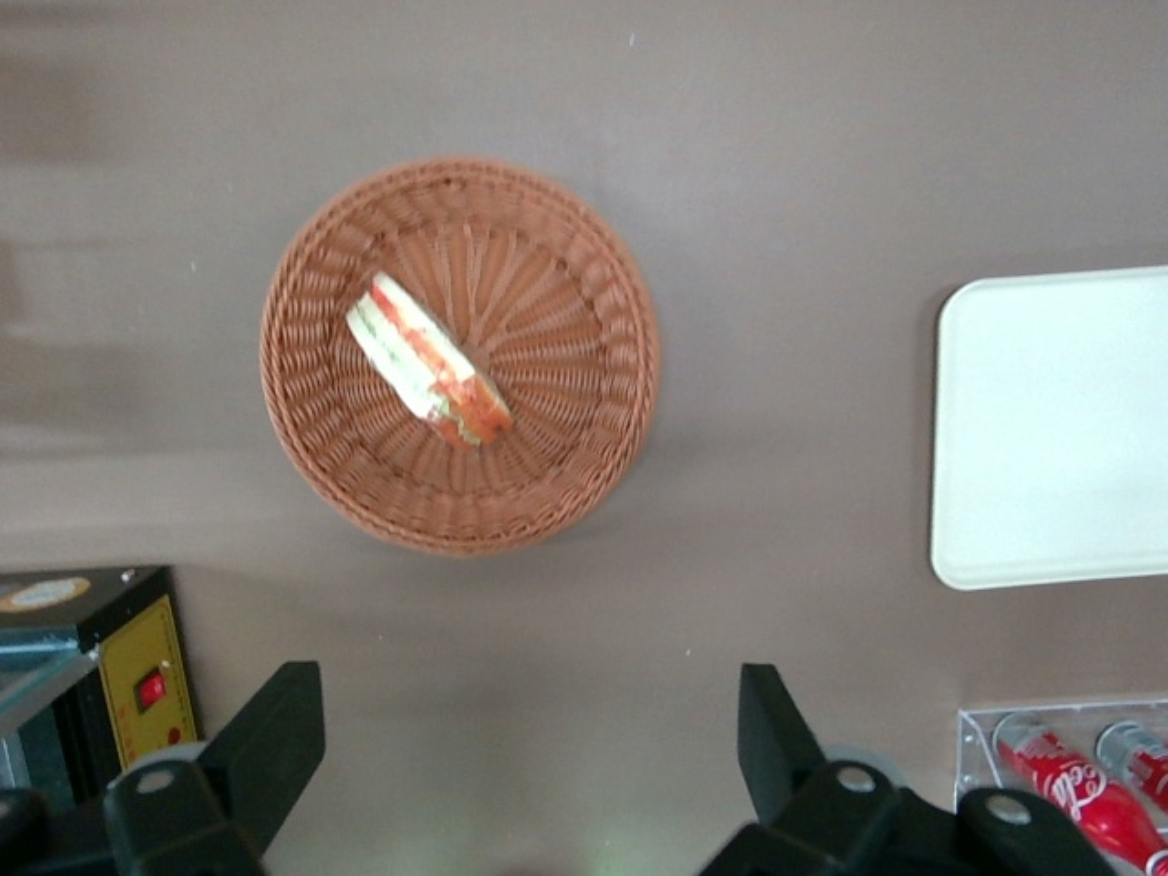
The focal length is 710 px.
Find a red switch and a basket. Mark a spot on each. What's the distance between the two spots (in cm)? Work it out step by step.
Red switch: pixel (152, 688), depth ≈ 56.6 cm
Basket: pixel (524, 274), depth ≈ 55.5 cm
Gap across the image ≈ 44.7 cm
Depth gap = 56.6 - 55.5 = 1.1 cm
Distance = √(gap across the image² + depth gap²) = √(44.7² + 1.1²) = 44.7 cm
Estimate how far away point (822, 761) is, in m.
0.113
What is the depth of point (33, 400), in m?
0.578
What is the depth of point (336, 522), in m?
0.605
